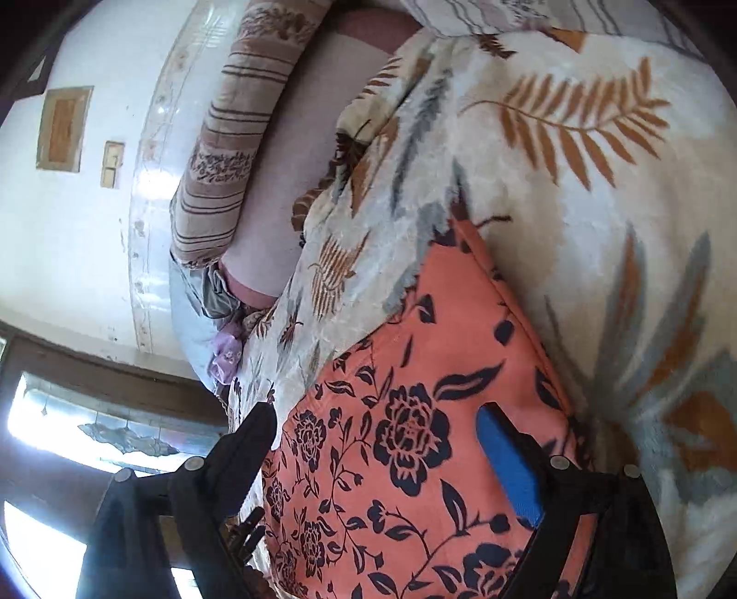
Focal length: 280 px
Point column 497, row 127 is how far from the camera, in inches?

6.2 in.

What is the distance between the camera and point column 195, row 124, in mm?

524 mm.

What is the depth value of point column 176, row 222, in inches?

18.0 in.

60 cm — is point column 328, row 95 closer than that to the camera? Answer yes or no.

Yes.

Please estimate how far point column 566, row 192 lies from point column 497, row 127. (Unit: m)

0.079 m.

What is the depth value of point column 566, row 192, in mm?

124 mm.

